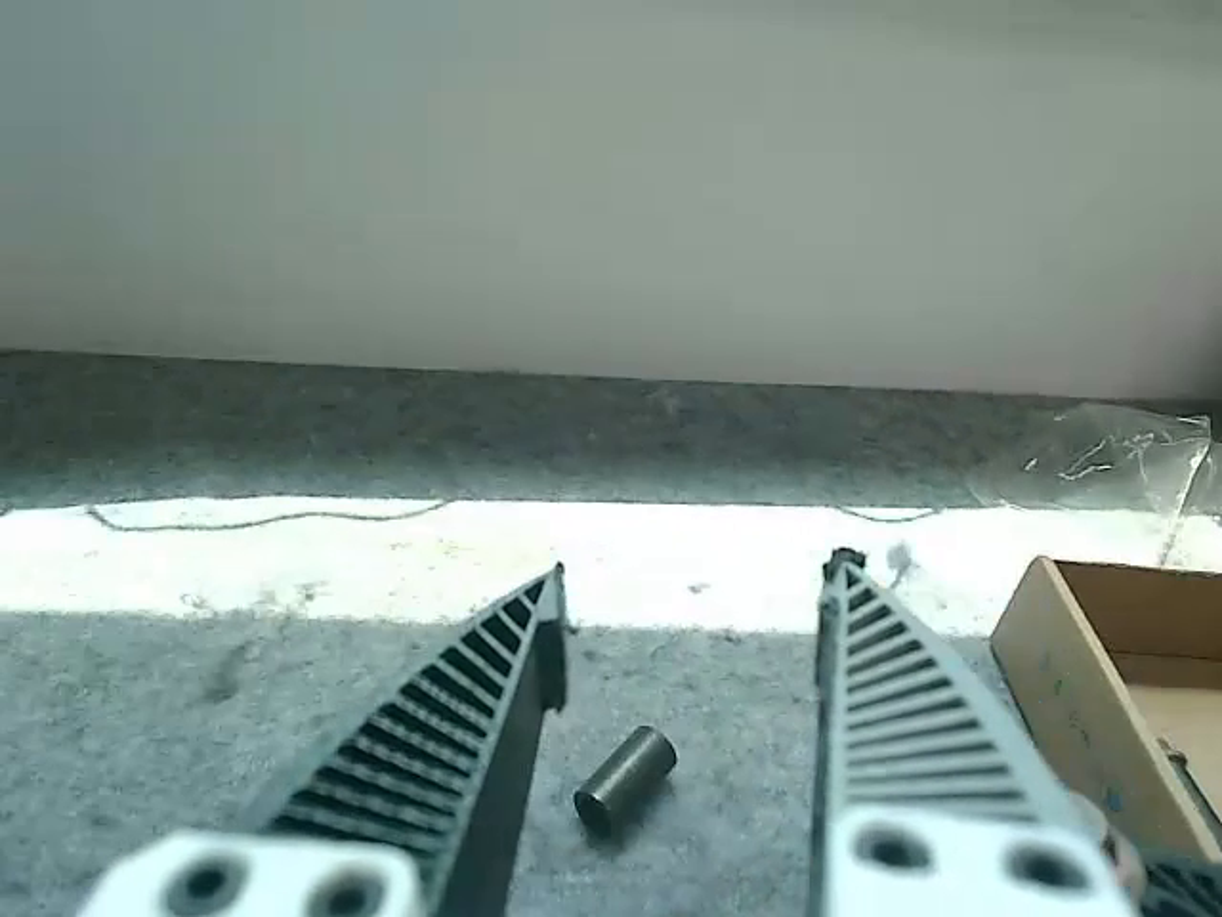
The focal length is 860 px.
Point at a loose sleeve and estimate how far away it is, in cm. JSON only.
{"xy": [629, 778], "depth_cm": 27.5}
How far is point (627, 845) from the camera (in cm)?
27.2
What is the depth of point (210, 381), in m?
0.455
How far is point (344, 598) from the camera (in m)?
0.342
